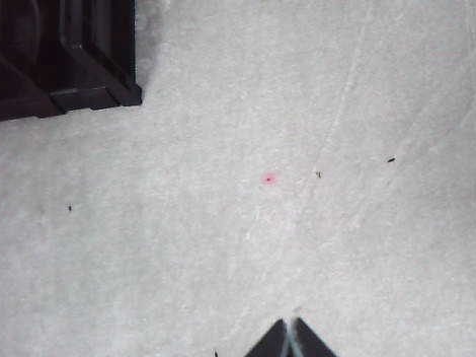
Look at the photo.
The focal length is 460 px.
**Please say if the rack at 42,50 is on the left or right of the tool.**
Left.

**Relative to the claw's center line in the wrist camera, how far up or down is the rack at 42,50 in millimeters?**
Up: 83mm.

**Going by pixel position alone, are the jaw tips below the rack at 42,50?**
Yes.

